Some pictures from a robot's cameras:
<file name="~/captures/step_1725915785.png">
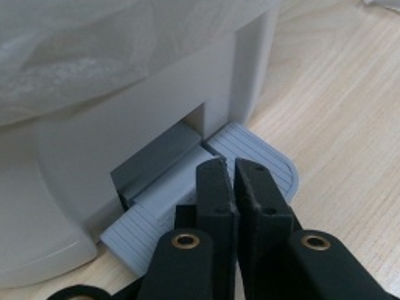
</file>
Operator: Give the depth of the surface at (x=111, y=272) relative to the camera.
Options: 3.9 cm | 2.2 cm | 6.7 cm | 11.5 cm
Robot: 11.5 cm
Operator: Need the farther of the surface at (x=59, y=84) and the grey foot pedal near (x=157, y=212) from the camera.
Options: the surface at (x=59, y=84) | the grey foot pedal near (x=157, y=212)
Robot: the grey foot pedal near (x=157, y=212)
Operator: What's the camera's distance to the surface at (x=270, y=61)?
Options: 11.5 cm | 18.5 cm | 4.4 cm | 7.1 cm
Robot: 18.5 cm
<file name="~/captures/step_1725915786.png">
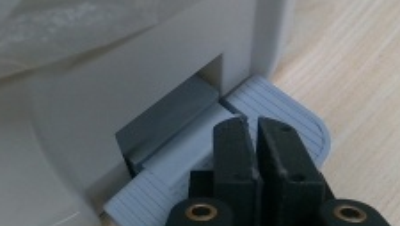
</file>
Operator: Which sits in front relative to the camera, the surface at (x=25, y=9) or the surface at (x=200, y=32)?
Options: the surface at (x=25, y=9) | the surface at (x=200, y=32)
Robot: the surface at (x=25, y=9)
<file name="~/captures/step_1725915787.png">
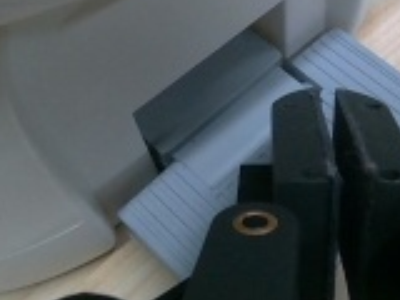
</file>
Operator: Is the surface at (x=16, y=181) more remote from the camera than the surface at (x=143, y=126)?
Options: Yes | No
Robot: No
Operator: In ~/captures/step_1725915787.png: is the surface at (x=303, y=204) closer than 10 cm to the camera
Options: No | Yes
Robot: Yes
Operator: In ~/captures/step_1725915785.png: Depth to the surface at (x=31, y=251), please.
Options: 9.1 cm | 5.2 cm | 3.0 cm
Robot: 9.1 cm
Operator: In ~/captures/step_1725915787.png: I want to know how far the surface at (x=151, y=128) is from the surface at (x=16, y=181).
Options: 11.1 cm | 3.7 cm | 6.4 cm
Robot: 3.7 cm
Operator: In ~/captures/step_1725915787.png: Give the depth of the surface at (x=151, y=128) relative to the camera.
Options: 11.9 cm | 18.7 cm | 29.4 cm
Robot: 11.9 cm
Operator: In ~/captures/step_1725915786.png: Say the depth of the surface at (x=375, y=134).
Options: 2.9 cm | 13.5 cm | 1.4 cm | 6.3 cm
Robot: 13.5 cm
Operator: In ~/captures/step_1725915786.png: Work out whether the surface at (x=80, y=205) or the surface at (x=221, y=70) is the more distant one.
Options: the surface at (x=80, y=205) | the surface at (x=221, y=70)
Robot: the surface at (x=221, y=70)
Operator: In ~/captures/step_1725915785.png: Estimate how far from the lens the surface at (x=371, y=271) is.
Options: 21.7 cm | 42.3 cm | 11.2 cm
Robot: 11.2 cm
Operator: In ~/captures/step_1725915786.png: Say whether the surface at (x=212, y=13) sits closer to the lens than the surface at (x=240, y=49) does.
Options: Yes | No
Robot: Yes
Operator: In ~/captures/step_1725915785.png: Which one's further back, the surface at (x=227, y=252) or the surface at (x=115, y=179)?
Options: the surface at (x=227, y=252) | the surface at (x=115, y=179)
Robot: the surface at (x=115, y=179)
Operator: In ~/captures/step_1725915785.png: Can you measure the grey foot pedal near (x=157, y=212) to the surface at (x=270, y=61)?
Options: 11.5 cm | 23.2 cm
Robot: 11.5 cm
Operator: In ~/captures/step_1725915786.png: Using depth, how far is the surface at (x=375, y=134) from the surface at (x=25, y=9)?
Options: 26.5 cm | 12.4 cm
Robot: 12.4 cm
